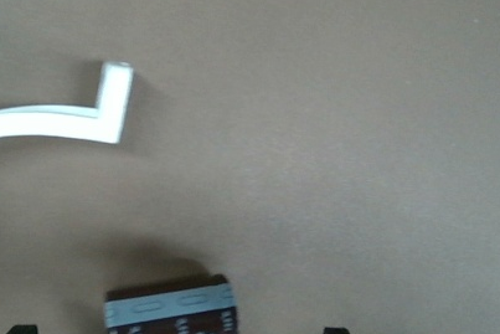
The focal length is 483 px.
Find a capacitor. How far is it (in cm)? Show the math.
Position in the image: (172, 324)
Edges: (108, 333), (237, 311)
Size in pixels = √((237 - 108)² + (333 - 311)²) = 131 px
Actual size ≈ 4.7 cm
Depth = focal length · actual size / size in pixels = 483 · 4.7 / 131 = 17.3 cm
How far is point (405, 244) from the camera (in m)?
0.214
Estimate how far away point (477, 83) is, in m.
0.214
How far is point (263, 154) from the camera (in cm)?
19.3
